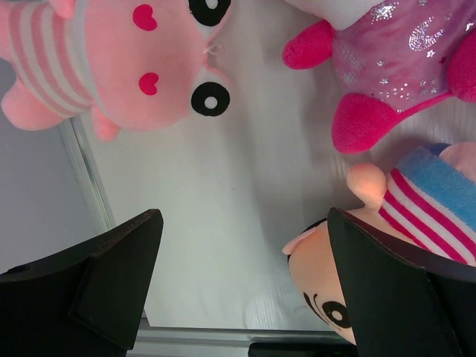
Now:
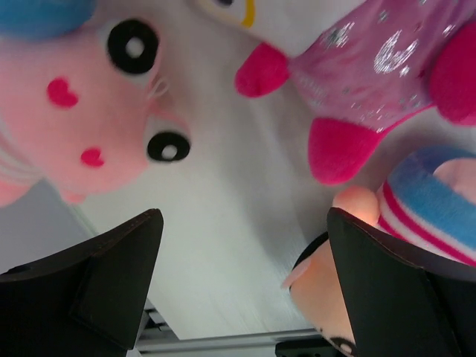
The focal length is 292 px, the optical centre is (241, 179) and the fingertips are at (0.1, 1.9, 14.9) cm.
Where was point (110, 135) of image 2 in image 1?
[169, 69]
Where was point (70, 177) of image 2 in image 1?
[121, 99]
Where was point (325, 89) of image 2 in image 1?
[362, 61]
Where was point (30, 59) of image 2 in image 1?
out of view
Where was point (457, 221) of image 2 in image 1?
[456, 195]
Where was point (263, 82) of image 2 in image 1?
[309, 54]
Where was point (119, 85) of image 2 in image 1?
[189, 28]
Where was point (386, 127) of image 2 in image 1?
[405, 109]
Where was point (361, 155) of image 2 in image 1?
[381, 127]
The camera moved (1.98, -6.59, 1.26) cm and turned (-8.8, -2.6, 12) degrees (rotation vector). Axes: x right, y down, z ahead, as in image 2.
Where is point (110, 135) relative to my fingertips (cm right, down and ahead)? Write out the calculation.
In image 1: (169, 69)
Lens distortion: small
Without the rotation = (169, 69) rotated by (8.8, 2.6, -12) degrees = (151, 34)
Parallax in y = 34 - 135 = -101 px
Pixels from centre = 34 - 179 = -145 px
Depth = (focal length * move down - pixels from centre * move ahead) / parallax = (292 * (-6.59) - (-145) * 1.26) / (-101) = (-1924.28 - (-182.7)) / (-101) = -1741.58 / (-101) = 17.2 cm
Right of the camera = (x - centre x) * depth / focal length = (110 - 241) * 17.2 / 292 = -7.7 cm
Down from the camera = (y - centre y) * depth / focal length = (135 - 179) * 17.2 / 292 = -2.6 cm
From the fingertips = (right, down, depth) - fingertips = (-7.7, -2.6, 17.2) - (0.1, 1.9, 14.9) = (-7.8, -4.5, 2.3) cm
Between the fingers? no
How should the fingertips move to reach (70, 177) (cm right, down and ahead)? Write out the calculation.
In image 1: (121, 99)
Lens distortion: small
Without the rotation = (121, 99) rotated by (8.8, 2.6, -12) degrees = (112, 78)
Parallax in y = 78 - 177 = -99 px
Pixels from centre = 78 - 179 = -101 px
Depth = (focal length * move down - pixels from centre * move ahead) / parallax = (292 * (-6.59) - (-101) * 1.26) / (-99) = (-1924.28 - (-127.26)) / (-99) = -1797.02 / (-99) = 18.2 cm
Right of the camera ~ -10.9 cm
Down from the camera ~ -0.1 cm
From the fingertips = (right, down, depth) - fingertips = (-10.9, -0.1, 18.2) - (0.1, 1.9, 14.9) = (-11.0, -2.0, 3.3) cm
Between the fingers? no
